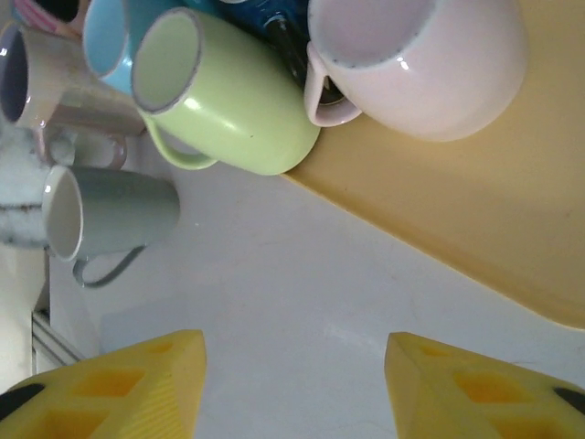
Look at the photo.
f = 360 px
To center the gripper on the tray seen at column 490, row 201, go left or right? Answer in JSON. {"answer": "right"}
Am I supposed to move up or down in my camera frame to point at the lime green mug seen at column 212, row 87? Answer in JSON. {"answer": "up"}
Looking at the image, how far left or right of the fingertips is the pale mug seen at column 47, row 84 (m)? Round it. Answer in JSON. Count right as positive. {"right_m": -0.21}
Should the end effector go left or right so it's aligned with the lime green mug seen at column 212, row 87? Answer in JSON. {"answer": "left"}
